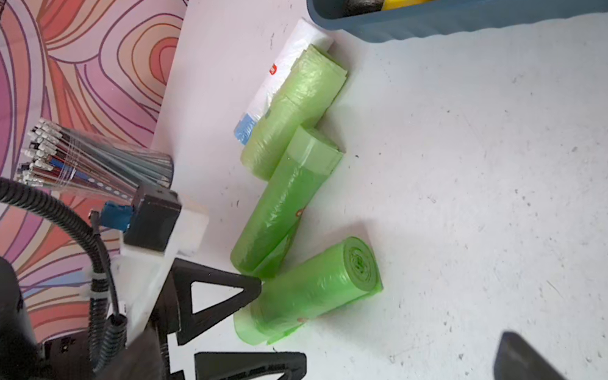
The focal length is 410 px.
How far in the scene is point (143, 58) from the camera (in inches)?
30.47

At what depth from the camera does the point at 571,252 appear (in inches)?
9.74

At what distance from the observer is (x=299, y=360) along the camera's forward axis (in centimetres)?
30.7

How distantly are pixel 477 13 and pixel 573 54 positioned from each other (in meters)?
0.070

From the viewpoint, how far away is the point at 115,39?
742mm

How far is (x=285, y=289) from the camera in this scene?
1.223 feet

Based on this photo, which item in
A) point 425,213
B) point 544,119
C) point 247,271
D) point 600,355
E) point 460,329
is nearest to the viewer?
point 600,355

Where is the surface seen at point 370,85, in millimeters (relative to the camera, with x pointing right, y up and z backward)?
(66, 97, -390)

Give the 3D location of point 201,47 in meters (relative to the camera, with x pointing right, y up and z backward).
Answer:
(-0.173, 0.228, -0.680)

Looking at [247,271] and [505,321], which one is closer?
[505,321]

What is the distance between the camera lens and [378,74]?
0.384 metres

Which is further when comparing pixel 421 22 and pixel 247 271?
pixel 247 271

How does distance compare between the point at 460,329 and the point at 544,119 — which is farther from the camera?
the point at 460,329

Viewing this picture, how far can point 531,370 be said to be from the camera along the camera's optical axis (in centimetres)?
8.5

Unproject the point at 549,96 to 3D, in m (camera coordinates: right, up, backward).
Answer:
(0.169, 0.061, -0.267)

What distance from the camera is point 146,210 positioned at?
0.878ft

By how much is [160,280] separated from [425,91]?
244 millimetres

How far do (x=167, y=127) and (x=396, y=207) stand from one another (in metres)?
0.495

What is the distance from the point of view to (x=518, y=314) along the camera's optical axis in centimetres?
26.6

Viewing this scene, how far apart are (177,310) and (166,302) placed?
11 mm

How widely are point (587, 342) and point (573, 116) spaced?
12.5 cm

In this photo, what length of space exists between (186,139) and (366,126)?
36.1cm

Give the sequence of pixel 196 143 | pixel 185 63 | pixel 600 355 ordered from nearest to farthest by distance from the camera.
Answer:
pixel 600 355
pixel 196 143
pixel 185 63
